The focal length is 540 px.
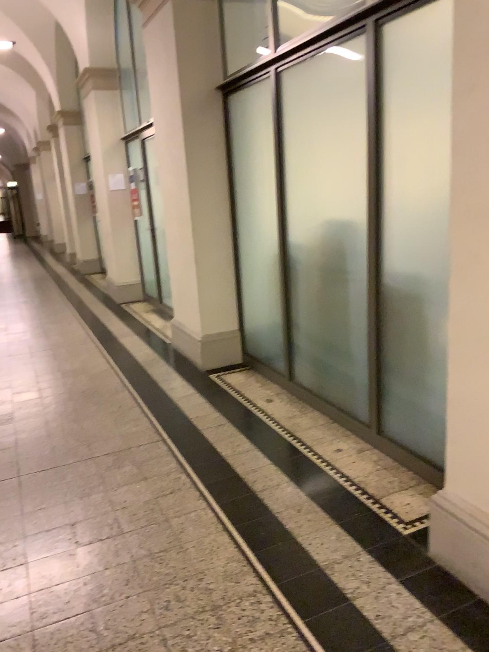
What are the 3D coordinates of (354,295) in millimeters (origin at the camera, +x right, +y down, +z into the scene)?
(600, -127, 2939)

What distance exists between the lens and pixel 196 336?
178 inches

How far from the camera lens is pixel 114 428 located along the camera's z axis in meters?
3.47

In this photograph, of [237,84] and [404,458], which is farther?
[237,84]

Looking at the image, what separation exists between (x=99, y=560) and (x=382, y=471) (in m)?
1.41

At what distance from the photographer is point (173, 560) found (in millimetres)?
2180

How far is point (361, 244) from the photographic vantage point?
2.78 meters

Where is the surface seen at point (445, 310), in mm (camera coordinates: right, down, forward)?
(716, -29, 1918)

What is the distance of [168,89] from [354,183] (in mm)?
1985

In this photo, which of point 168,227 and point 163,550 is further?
point 168,227

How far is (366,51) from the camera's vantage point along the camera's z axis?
8.38 ft

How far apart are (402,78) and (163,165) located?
2.38 m

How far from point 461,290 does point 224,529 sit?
1.41 m

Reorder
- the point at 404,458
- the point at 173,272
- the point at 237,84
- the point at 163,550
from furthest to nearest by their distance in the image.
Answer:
the point at 173,272
the point at 237,84
the point at 404,458
the point at 163,550

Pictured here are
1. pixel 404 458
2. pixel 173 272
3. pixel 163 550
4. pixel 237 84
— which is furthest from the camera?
pixel 173 272

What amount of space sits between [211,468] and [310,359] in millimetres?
1053

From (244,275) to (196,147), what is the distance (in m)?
1.05

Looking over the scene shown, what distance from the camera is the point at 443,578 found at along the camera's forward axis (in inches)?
78.1

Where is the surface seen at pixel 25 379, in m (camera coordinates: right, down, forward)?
(-1.79, 0.50, 4.45)

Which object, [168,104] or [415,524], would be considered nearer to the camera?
[415,524]

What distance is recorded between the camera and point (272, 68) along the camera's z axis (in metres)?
3.36

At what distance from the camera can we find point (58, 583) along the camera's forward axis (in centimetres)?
209

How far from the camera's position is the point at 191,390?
4066 mm
